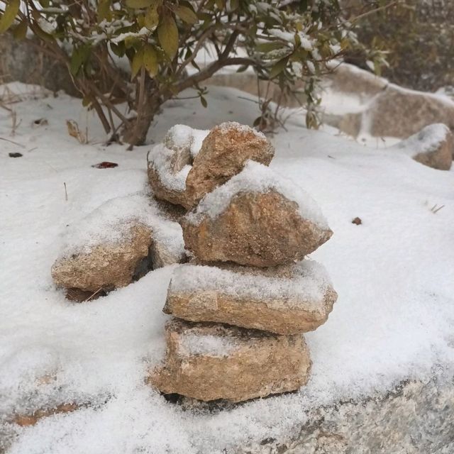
Input: Give the 3D distance separating the top rock at <225, 157> and the porous rock at <252, 296>.
Output: about 17.4 cm
Input: Whats the length of the porous rock at <252, 296>
Output: about 20.0 cm
Input: What's the biggest dimension of the top rock at <225, 157>?
Output: about 11.4 cm
Input: Depth reading at the top rock at <225, 157>?
Output: about 91.2 cm
